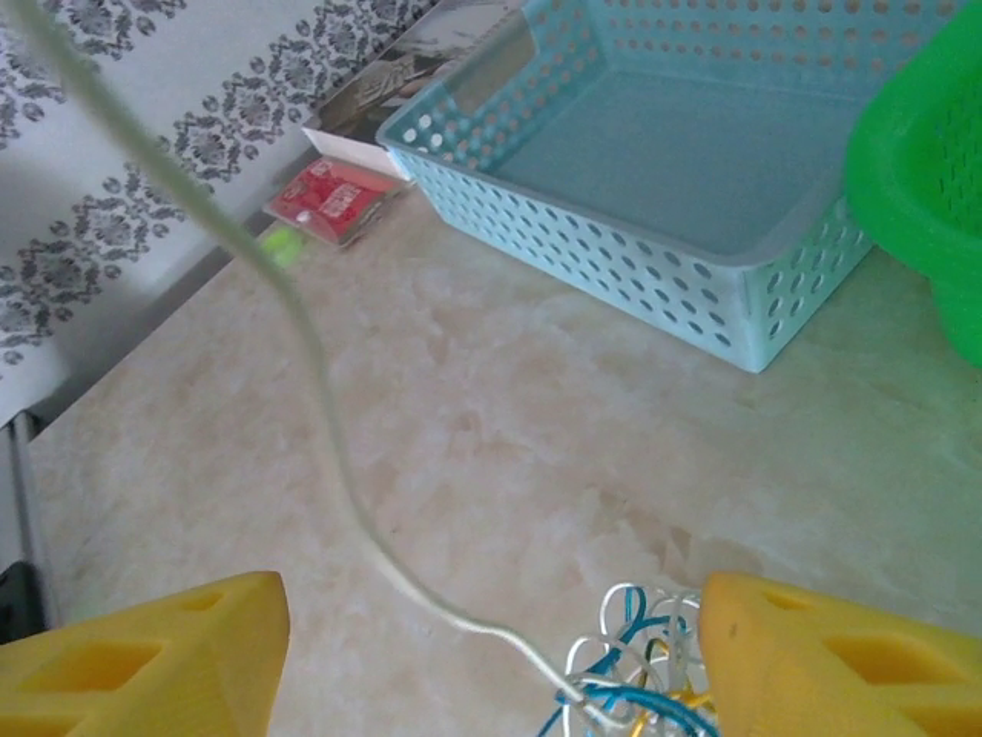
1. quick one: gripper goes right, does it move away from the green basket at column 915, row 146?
No.
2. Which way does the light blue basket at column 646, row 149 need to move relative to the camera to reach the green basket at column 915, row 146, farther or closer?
Closer.
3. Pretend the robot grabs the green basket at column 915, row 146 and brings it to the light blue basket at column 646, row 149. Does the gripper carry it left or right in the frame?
Left.
